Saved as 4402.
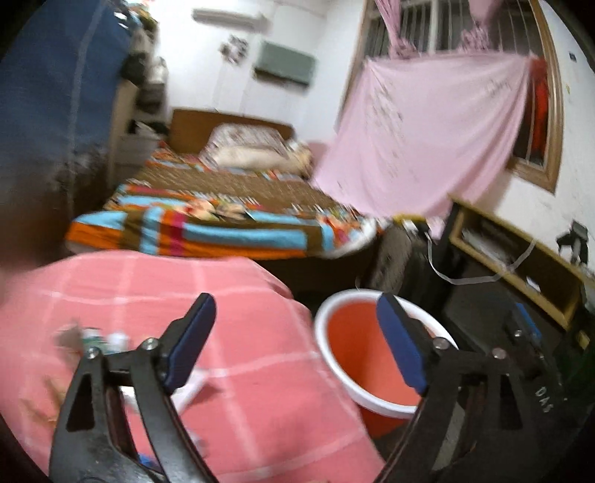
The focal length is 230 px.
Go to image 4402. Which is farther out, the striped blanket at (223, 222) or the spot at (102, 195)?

spot at (102, 195)

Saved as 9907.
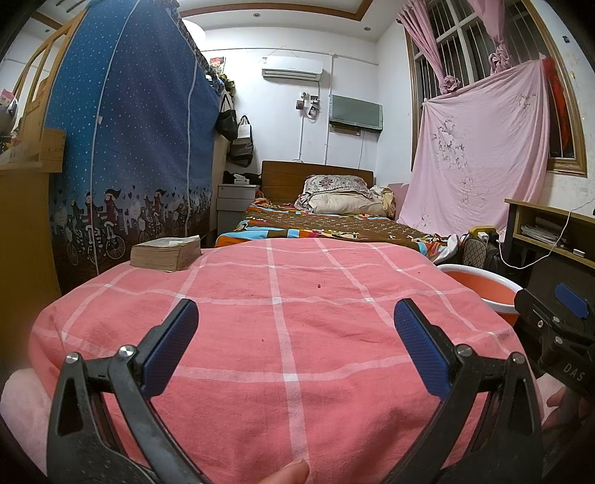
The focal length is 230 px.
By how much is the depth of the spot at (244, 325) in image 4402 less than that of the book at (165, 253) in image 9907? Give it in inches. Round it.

3

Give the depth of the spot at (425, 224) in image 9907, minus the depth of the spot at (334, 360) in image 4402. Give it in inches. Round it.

54

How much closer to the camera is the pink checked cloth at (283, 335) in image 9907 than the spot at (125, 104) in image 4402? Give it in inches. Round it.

47

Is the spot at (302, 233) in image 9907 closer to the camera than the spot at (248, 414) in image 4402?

nope

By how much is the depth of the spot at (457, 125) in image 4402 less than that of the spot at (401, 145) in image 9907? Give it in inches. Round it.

49

